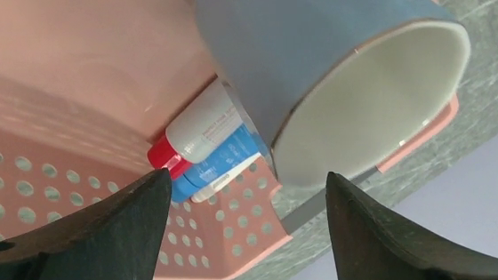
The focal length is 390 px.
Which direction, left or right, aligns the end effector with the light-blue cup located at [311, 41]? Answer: Right
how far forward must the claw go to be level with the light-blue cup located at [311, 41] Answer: 12 mm
